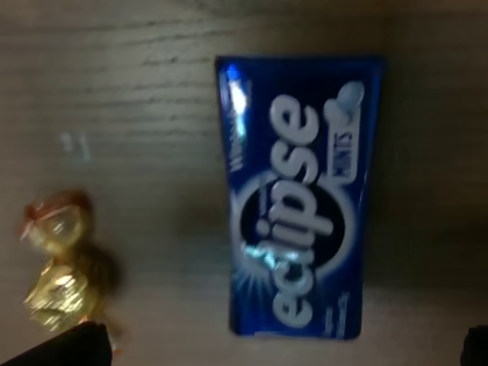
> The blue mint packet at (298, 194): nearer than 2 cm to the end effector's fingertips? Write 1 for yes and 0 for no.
0
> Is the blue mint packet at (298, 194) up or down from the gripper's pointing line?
up
